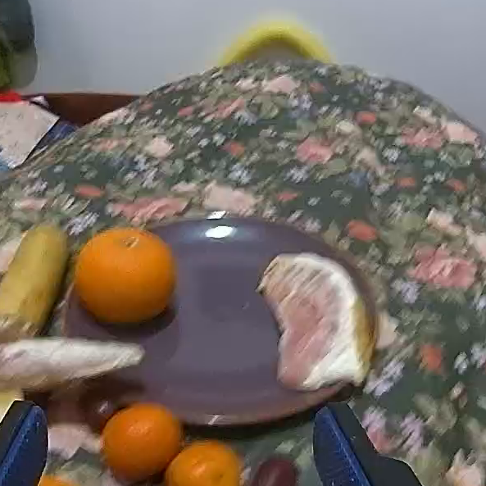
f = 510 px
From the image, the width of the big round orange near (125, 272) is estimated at 6 centimetres.
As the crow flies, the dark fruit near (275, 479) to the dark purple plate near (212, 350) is 10 centimetres.
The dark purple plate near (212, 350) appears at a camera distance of 30 centimetres.
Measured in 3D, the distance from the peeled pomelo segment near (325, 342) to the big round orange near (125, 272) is 12 centimetres.
